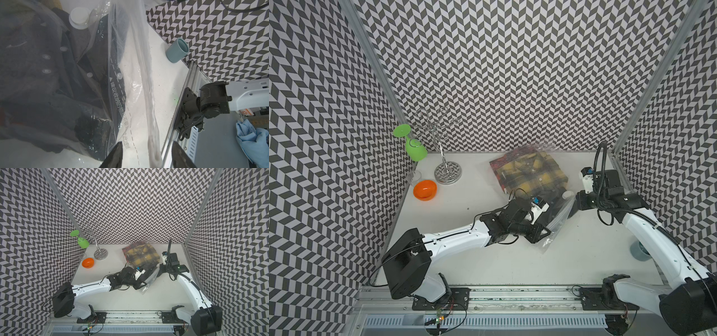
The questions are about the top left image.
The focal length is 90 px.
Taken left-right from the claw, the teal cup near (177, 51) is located 15.9 centimetres to the right.
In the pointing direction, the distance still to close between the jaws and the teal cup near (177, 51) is 35.4 centimetres.
